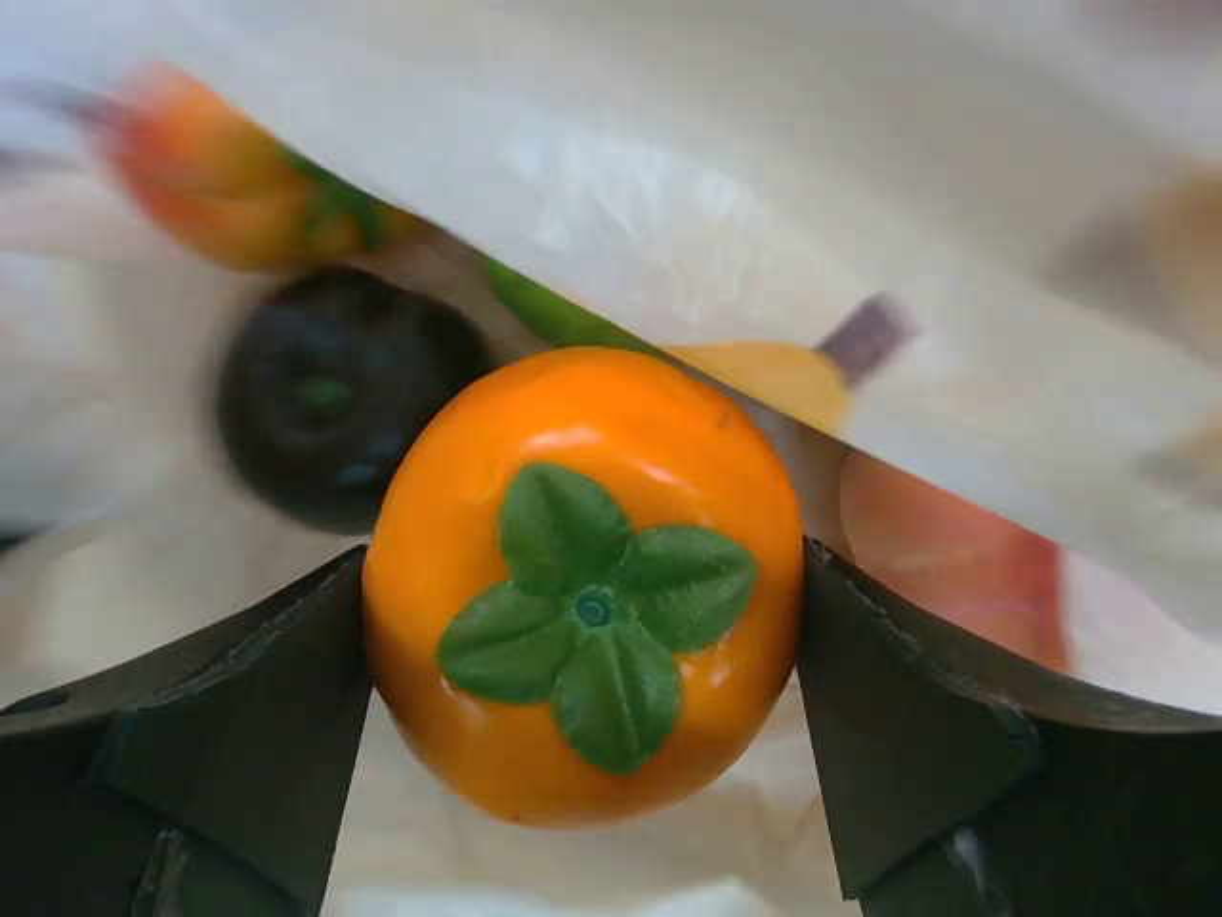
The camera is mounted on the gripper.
Estimate the orange persimmon near (583, 568)'s real width, not how big it looks in the image. (in centimeters)
Looks like 7cm.
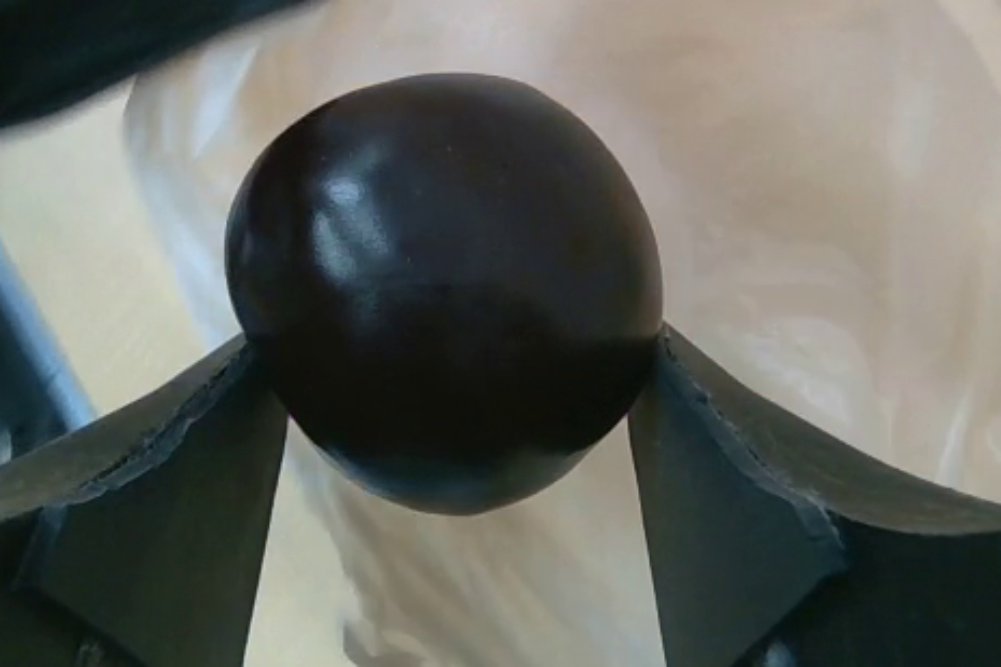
Estimate the glossy dark round fruit's real width, not how big it looks in the image. (in centimeters)
Looks like 6cm.
